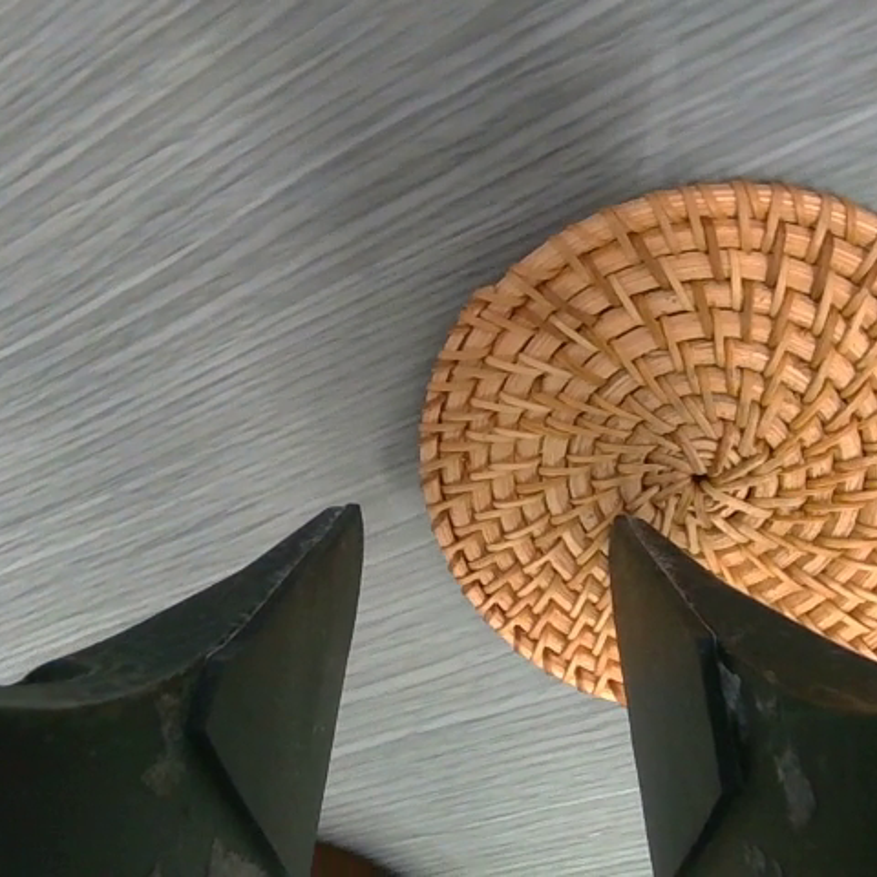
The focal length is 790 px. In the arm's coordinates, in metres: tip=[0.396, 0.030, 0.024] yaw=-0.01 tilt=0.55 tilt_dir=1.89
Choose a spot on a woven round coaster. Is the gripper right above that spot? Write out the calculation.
Woven round coaster: pixel (729, 369)
Spot straight below the gripper: (483, 519)
Offset right in the picture ≈ 0.043 m
Offset up in the picture ≈ 0.032 m
Picture right, in the arm's axes = (cos(yaw), sin(yaw)) = (cos(-0.01), sin(-0.01)) = (1.000, -0.010)
Picture up, in the arm's axes = (-sin(yaw), cos(yaw)) = (0.010, 1.000)
Move = offset right × picture right + offset up × picture up = 0.043 × (1.000, -0.010) + 0.032 × (0.010, 1.000) = (0.043, 0.032) m
Target = tip + move = (0.396, 0.030) + (0.043, 0.032) = (0.439, 0.062) m
Distance to move = √(0.043² + 0.032²) = 0.054 m
Lined up (within 0.02 m)? 0.054 ≥ 0.02, so no
